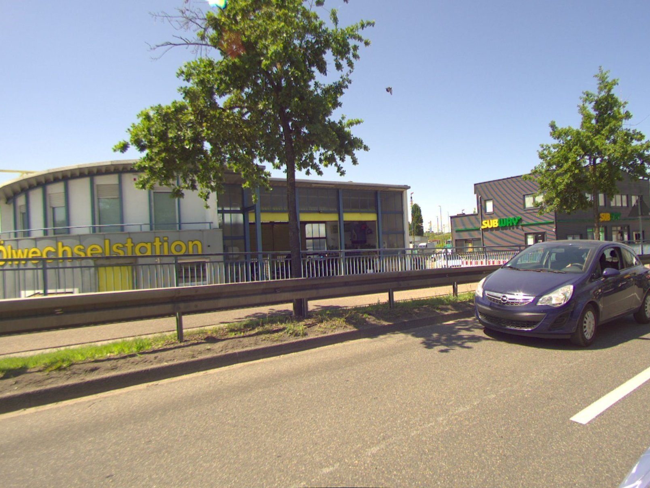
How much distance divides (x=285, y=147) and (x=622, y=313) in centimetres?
670

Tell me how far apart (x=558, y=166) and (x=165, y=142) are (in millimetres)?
13414

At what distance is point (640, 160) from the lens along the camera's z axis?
14218mm

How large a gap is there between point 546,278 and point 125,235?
1603cm

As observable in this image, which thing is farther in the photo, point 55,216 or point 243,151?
point 55,216

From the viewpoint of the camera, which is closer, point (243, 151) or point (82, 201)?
point (243, 151)

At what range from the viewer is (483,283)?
255 inches

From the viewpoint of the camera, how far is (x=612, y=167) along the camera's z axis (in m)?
14.6

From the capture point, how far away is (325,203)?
2472 cm

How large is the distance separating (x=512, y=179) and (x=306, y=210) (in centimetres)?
1973

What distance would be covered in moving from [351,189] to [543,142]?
505 inches

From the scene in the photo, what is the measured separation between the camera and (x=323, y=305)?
29.5 feet

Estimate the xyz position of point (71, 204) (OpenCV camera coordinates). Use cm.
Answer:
(-1108, -167, 1825)

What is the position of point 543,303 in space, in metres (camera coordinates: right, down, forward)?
(3.05, 0.80, 5.48)

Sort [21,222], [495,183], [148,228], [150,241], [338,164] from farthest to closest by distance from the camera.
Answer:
1. [495,183]
2. [21,222]
3. [148,228]
4. [150,241]
5. [338,164]

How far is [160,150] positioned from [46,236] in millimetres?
13942

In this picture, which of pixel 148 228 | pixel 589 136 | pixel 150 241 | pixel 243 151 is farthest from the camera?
pixel 148 228

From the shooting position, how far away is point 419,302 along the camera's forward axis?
8193 millimetres

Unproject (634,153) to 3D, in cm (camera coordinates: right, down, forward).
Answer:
(988, -275, 1234)

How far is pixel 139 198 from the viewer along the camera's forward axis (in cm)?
1835

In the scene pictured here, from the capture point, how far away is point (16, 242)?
1739 cm

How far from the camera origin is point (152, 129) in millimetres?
6131

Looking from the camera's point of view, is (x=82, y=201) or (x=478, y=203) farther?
(x=478, y=203)
